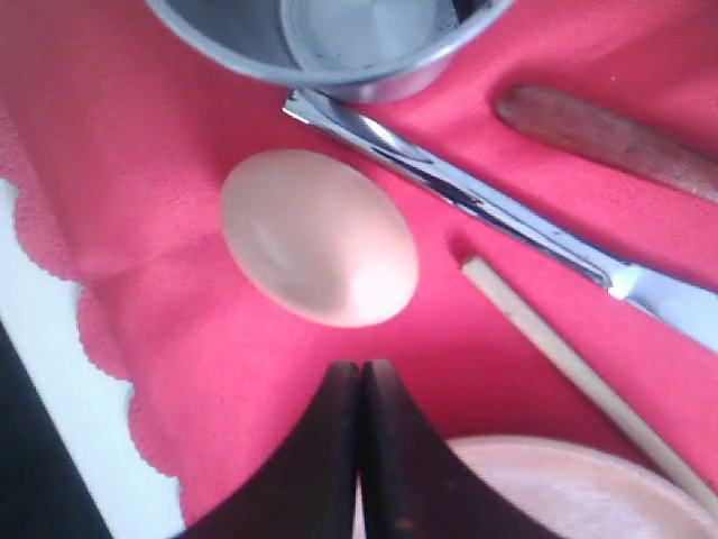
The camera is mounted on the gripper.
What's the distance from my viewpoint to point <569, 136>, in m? 0.155 m
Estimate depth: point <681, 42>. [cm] 15.4 cm
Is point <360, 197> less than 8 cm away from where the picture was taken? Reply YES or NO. NO
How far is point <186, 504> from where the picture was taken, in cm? 18.5 cm
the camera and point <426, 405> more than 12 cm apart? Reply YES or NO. YES
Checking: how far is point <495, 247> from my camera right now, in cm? 16.7 cm
